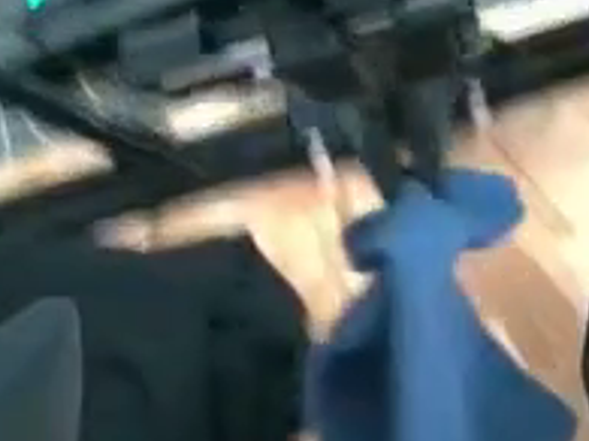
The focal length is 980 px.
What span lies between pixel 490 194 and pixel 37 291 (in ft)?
0.805

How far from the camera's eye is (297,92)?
1.158 feet

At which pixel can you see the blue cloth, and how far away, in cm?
(436, 412), 30.6 cm

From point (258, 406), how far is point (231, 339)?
0.117 feet

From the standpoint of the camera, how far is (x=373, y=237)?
0.340 meters

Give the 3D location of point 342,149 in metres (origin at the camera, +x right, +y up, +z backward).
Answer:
(0.031, 0.048, -0.653)

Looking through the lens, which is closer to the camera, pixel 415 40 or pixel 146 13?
pixel 415 40

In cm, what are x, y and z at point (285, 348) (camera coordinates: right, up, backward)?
(-0.5, -5.8, -45.6)

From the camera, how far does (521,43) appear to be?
70.3 centimetres

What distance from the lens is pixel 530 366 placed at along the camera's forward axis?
0.428m

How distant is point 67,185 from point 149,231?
0.103m

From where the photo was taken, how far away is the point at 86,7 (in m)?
0.984

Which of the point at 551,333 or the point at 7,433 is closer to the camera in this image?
the point at 7,433

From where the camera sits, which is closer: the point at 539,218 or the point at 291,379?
the point at 291,379

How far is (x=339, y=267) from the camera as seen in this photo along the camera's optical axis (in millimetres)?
546

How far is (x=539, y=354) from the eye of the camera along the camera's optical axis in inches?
17.09

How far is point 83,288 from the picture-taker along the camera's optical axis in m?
0.483

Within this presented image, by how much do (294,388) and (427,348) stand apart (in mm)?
141
